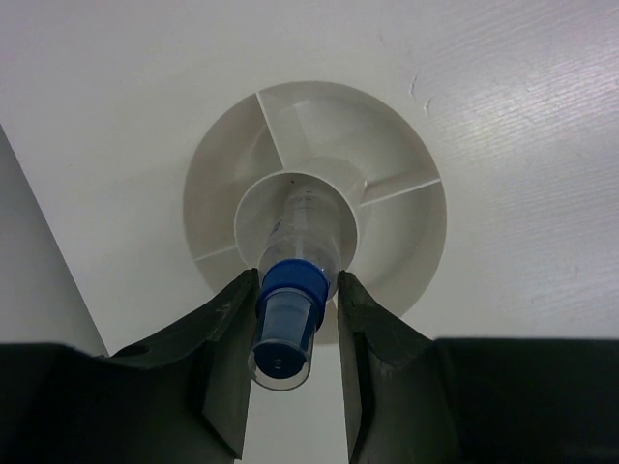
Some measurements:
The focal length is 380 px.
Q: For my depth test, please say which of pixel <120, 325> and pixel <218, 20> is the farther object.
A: Pixel <120, 325>.
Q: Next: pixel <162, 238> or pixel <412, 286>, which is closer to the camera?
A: Pixel <412, 286>.
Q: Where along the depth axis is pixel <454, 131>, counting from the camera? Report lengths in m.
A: Approximately 0.260 meters.
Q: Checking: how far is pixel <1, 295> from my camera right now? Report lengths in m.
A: Approximately 0.372 meters.
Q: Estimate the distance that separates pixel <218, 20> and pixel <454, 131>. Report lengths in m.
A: Approximately 0.188 meters.
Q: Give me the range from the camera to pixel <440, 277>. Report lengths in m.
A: Approximately 0.288 meters.
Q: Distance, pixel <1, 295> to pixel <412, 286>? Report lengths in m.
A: Approximately 0.398 meters.
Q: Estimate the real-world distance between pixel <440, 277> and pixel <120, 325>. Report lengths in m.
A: Approximately 0.301 meters.
